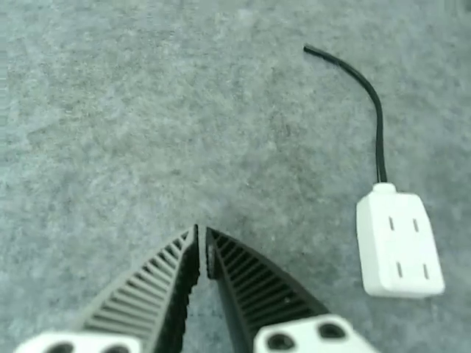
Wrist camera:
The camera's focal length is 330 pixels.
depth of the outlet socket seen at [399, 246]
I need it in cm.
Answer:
Somewhere near 15.1 cm.
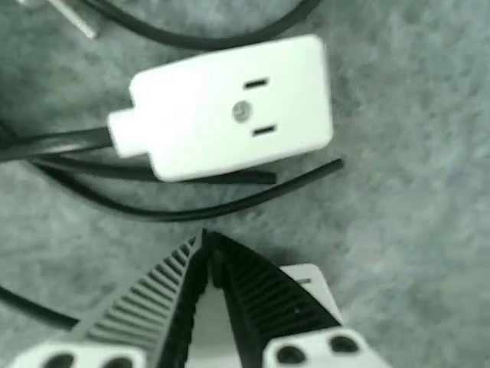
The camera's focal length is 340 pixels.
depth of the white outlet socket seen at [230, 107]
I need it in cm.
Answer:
Somewhere near 8.6 cm.
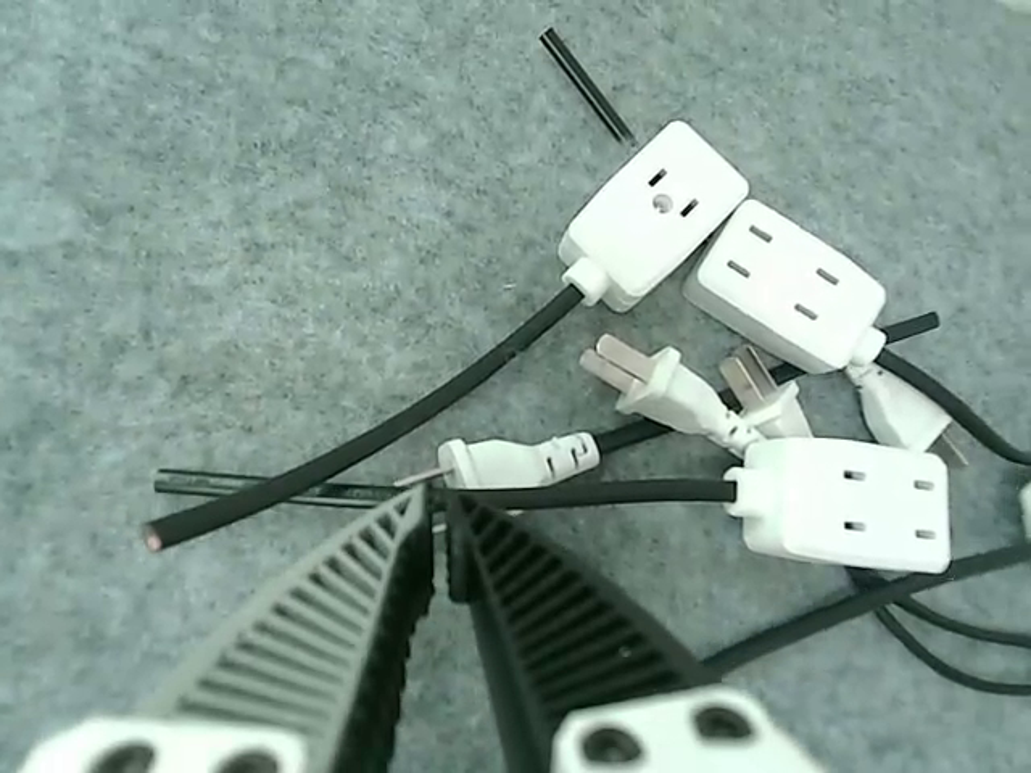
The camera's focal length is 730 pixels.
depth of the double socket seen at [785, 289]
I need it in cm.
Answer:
Somewhere near 20.2 cm.
